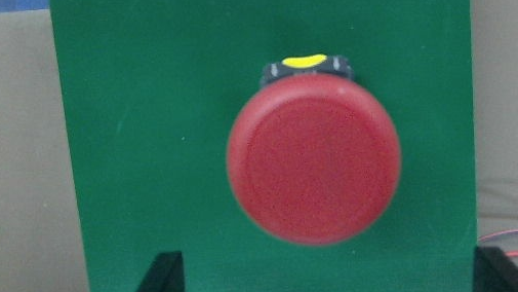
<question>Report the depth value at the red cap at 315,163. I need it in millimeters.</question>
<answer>142</answer>
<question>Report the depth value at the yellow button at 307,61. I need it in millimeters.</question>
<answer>168</answer>
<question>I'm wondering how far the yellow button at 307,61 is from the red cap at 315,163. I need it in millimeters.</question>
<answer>41</answer>
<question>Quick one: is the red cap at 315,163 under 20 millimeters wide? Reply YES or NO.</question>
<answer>NO.</answer>
